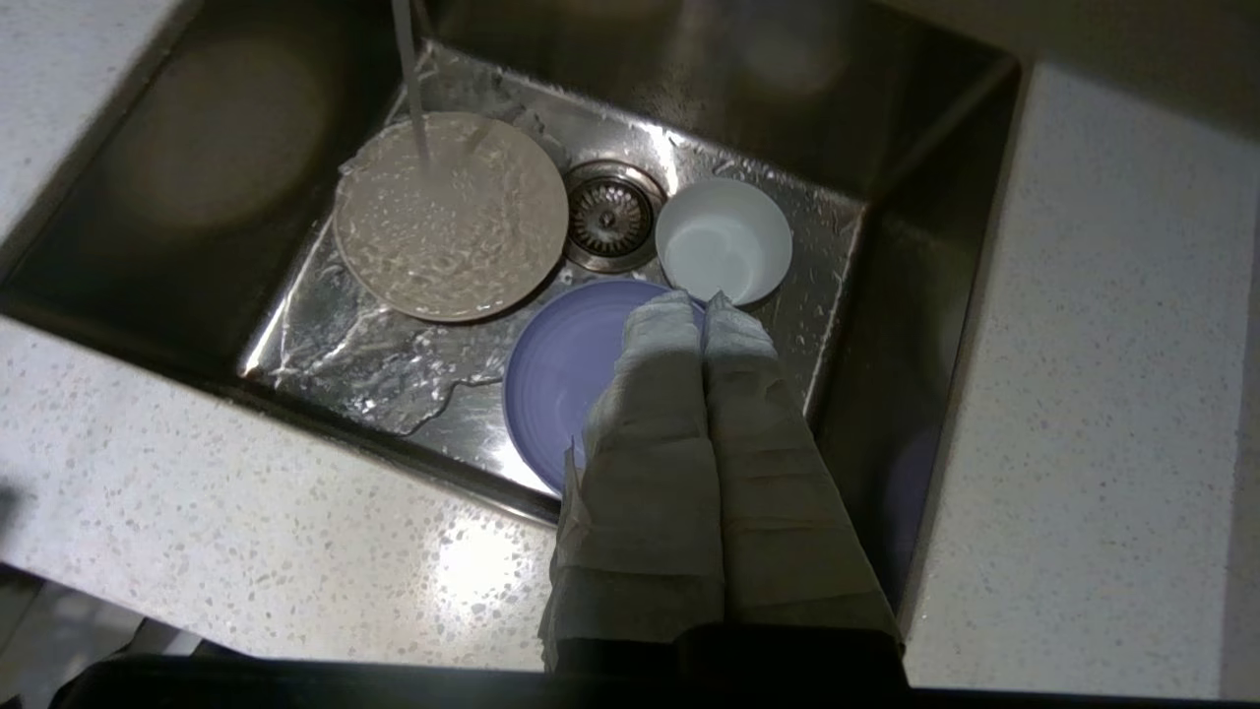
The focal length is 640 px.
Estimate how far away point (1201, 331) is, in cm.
37.3
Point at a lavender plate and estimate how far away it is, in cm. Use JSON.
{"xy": [566, 360], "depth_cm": 53.0}
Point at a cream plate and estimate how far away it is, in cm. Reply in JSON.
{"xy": [451, 214], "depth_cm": 55.4}
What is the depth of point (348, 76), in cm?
53.8
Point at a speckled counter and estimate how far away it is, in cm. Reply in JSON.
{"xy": [197, 473], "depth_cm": 29.5}
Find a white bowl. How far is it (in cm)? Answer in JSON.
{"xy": [724, 240], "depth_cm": 59.2}
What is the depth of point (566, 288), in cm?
56.7
